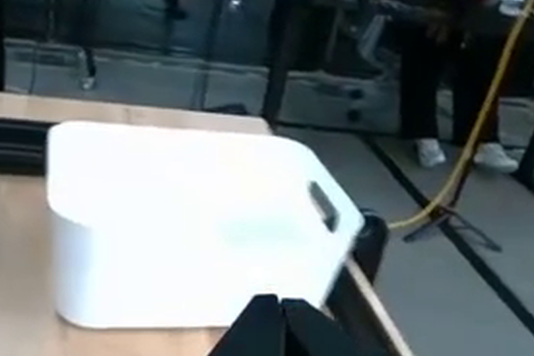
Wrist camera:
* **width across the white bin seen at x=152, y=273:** 0.191 m
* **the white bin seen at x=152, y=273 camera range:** 0.366 m
